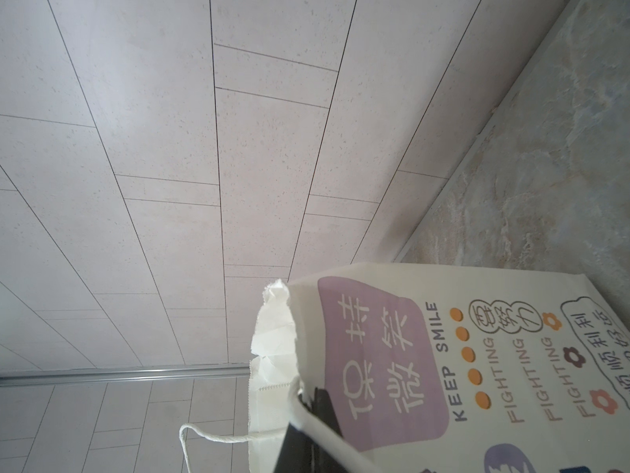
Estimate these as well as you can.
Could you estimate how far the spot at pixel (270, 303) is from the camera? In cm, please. around 13.3 centimetres
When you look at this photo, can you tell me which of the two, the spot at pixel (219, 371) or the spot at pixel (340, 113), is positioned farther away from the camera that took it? the spot at pixel (219, 371)
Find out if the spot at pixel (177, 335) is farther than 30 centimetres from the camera yes
